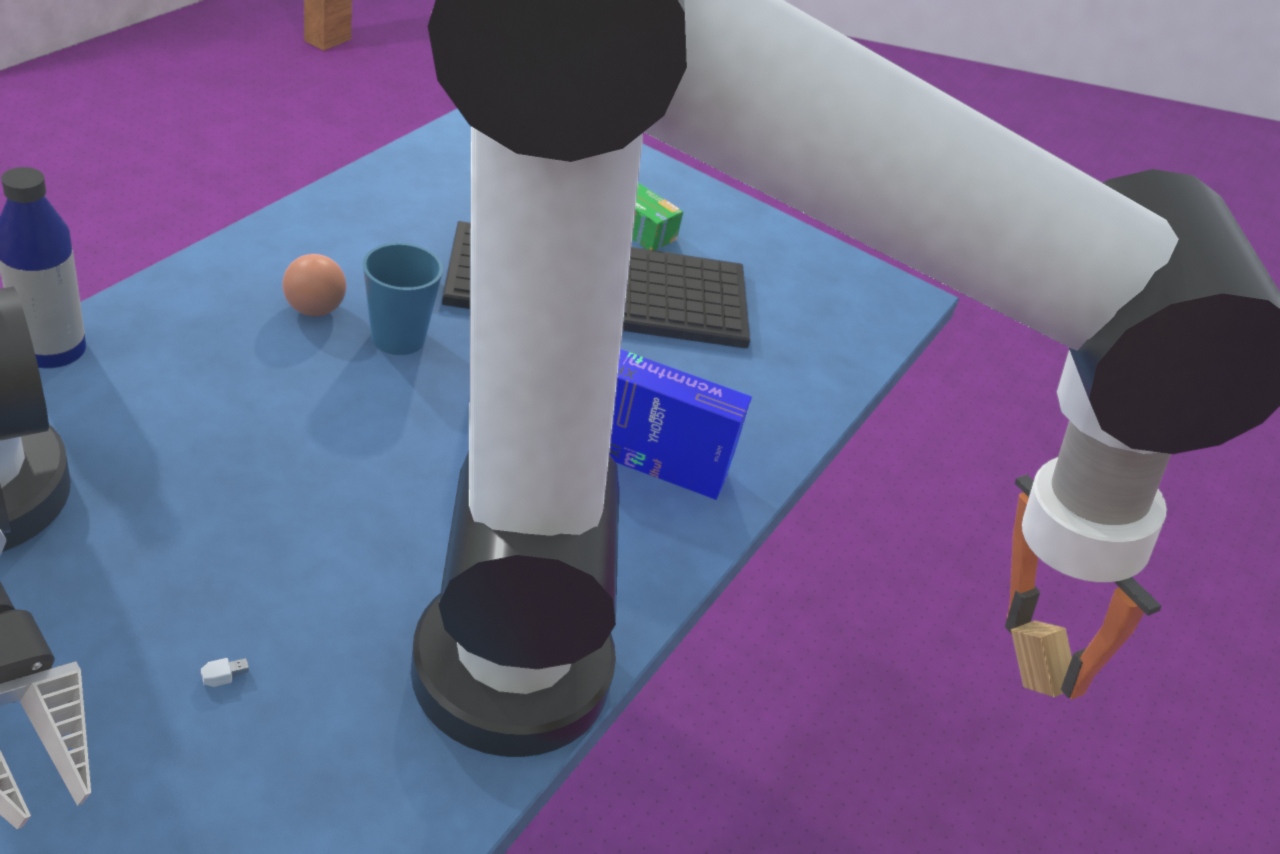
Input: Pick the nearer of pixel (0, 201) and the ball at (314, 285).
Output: The ball at (314, 285)
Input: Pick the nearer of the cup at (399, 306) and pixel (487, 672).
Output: Pixel (487, 672)
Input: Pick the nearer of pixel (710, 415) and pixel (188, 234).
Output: Pixel (710, 415)
